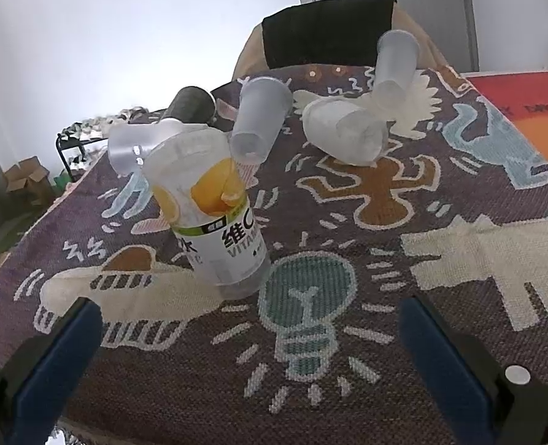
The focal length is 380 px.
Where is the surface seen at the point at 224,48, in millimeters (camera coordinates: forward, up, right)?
(1860, 932, -260)

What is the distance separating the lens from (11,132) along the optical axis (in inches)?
92.74

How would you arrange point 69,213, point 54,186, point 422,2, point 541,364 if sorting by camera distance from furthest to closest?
1. point 54,186
2. point 422,2
3. point 69,213
4. point 541,364

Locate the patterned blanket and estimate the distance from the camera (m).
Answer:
(464, 309), 0.239 m

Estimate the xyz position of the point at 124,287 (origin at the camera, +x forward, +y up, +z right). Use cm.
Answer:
(35.0, -6.7, -14.6)

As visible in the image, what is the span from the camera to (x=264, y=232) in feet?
1.228

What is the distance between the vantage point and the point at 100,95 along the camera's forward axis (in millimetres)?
2109

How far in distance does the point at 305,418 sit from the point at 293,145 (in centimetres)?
39.4

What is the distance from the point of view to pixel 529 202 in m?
0.302

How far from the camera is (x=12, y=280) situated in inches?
15.31

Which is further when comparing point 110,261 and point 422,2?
point 422,2

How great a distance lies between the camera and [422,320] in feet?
0.325

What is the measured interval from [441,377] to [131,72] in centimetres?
230.6

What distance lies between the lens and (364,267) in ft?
0.995

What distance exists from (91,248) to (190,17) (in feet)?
5.808

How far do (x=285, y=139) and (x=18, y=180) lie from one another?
2.726m

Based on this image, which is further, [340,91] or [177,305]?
[340,91]

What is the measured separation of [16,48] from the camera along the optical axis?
1.927 m
